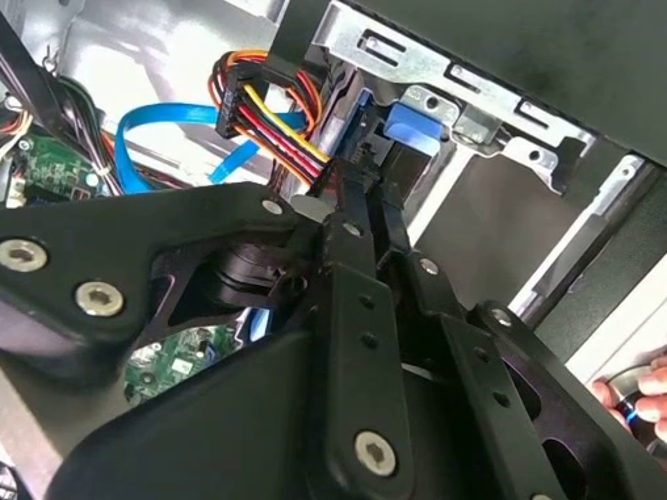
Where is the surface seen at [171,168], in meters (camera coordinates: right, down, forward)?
(-0.102, -0.051, 0.325)

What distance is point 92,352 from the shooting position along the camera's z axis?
6.5 cm

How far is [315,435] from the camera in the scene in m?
0.07

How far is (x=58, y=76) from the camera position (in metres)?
0.24

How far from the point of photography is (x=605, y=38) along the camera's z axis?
12.6cm

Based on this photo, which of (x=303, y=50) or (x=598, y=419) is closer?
(x=598, y=419)

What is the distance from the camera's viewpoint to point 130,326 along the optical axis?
6.7 centimetres

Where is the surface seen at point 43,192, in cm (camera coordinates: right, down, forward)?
(-17.8, -3.5, 31.3)

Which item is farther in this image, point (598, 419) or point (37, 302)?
point (598, 419)

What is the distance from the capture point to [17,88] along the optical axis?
7.12 inches

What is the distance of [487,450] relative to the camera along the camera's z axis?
0.07 m

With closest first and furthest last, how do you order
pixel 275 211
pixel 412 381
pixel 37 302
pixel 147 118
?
pixel 37 302 → pixel 412 381 → pixel 275 211 → pixel 147 118

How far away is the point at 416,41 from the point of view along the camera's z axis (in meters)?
0.13

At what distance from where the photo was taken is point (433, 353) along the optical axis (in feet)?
0.33

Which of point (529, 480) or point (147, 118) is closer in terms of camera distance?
point (529, 480)

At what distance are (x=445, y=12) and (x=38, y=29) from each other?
0.640 feet

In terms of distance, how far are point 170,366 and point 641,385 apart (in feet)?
1.16

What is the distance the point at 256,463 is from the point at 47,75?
0.19m

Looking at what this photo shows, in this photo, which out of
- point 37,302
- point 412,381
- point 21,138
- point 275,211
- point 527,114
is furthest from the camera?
point 21,138

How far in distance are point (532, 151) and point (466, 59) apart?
0.142 ft

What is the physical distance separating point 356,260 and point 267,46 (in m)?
0.22

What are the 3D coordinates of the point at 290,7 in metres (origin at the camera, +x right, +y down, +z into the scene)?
(-0.011, -0.060, 0.127)

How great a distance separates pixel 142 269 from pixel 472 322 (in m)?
0.07
